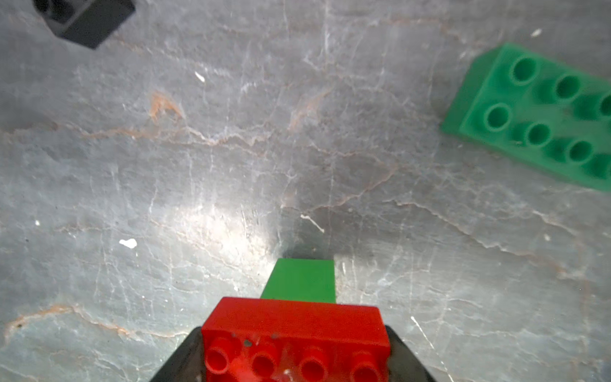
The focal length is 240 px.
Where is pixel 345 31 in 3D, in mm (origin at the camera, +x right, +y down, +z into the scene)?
(18, -67, 114)

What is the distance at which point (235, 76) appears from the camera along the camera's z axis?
12.1cm

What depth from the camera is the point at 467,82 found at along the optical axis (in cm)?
11.0

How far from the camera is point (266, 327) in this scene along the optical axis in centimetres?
8.2

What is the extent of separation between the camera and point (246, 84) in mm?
122

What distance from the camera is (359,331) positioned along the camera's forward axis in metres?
0.081

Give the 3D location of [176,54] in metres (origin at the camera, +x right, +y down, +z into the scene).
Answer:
(-0.065, -0.064, 0.121)

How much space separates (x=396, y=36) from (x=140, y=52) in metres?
0.125

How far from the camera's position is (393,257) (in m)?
0.136

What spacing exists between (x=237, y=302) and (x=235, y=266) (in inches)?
2.02

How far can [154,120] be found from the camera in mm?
129

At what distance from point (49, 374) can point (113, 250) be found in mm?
132

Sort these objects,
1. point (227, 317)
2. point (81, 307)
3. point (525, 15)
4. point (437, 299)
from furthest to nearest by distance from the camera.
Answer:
point (81, 307)
point (437, 299)
point (525, 15)
point (227, 317)

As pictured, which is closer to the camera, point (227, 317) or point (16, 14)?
point (227, 317)

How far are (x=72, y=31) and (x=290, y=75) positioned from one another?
0.333 ft

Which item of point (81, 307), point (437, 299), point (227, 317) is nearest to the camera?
point (227, 317)

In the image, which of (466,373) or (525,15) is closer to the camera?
(525,15)

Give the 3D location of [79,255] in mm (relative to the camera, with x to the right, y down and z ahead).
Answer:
(-150, 40, 151)

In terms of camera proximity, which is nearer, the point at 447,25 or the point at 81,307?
the point at 447,25

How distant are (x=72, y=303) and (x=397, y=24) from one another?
25.4 centimetres

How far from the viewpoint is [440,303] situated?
0.458ft

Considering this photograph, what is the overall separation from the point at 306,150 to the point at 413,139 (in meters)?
0.052

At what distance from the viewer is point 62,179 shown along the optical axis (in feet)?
0.461
